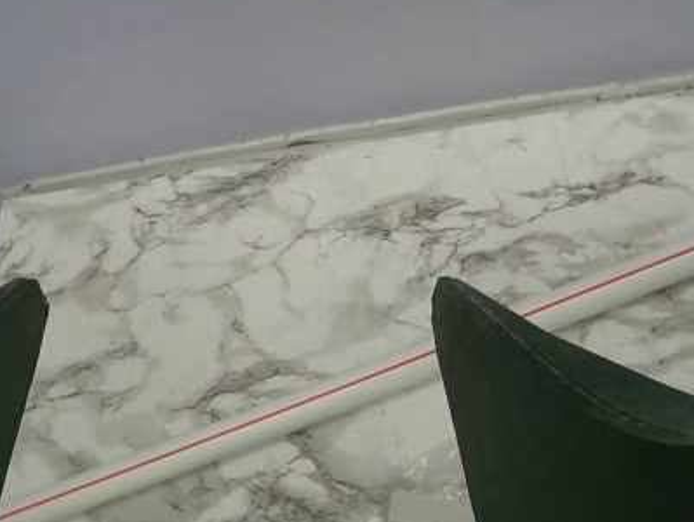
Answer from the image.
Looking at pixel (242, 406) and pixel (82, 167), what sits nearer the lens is pixel (242, 406).
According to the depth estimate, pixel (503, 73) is 56 cm from the camera.
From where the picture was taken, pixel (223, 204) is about 59 cm away.
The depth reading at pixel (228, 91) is 55 cm.
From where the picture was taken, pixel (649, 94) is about 56 cm away.
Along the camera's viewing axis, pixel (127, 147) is 61 cm out.
